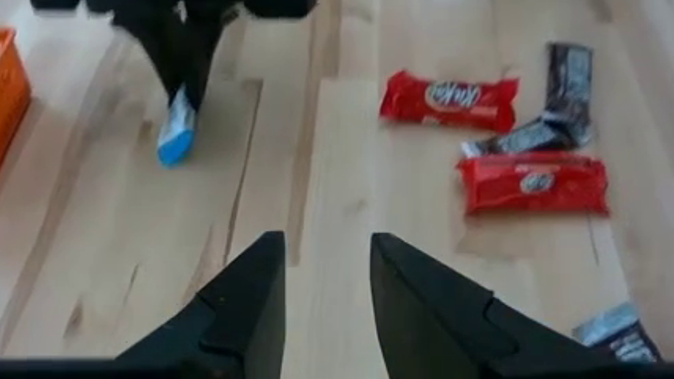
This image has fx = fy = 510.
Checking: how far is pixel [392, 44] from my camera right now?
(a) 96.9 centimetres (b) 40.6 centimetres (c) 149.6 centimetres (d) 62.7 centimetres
b

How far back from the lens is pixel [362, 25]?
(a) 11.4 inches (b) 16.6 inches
b

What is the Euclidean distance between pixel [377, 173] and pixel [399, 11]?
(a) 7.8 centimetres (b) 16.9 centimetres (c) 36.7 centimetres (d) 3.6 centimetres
b

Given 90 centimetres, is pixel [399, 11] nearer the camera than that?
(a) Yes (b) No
a

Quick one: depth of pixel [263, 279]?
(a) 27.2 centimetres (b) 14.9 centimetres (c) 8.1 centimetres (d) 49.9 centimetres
c

